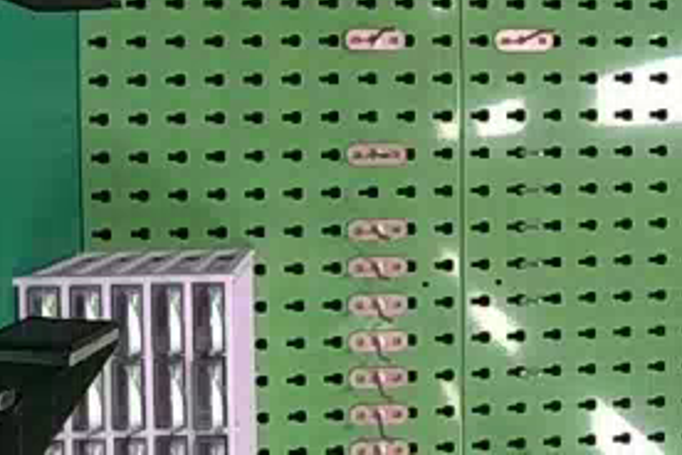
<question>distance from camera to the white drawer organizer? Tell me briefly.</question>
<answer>The white drawer organizer lies at roughly 53.8 centimetres from the camera.</answer>
